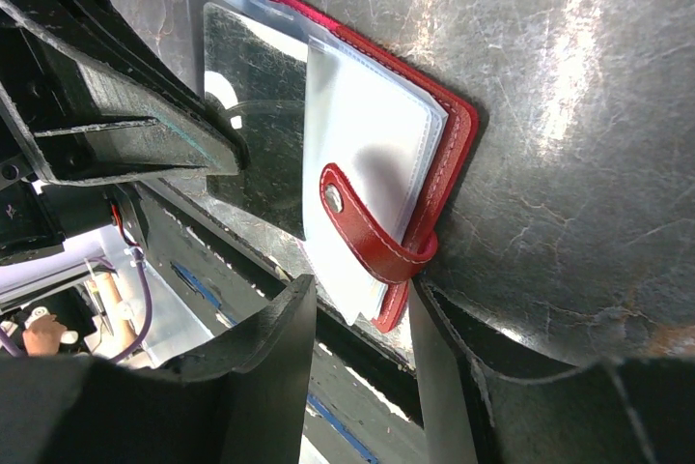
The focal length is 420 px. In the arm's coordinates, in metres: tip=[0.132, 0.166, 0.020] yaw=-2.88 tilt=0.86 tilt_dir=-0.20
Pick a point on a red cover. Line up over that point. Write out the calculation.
Red cover: pixel (390, 260)
Going straight down, the gripper lands at: (393, 264)
Offset right in the picture ≈ 0.016 m
Offset up in the picture ≈ 0.018 m
Picture right, in the arm's axes = (cos(yaw), sin(yaw)) = (cos(-2.88), sin(-2.88)) = (-0.966, -0.259)
Picture up, in the arm's axes = (-sin(yaw), cos(yaw)) = (0.259, -0.966)
Move = offset right × picture right + offset up × picture up = 0.016 × (-0.966, -0.259) + 0.018 × (0.259, -0.966) = (-0.011, -0.022) m
Goal = tip + move = (0.132, 0.166) + (-0.011, -0.022) = (0.121, 0.144) m
Distance to move = √((-0.011)² + (-0.022)²) = 0.025 m
Already lined up (within 0.02 m)? 0.025 ≥ 0.02, so no
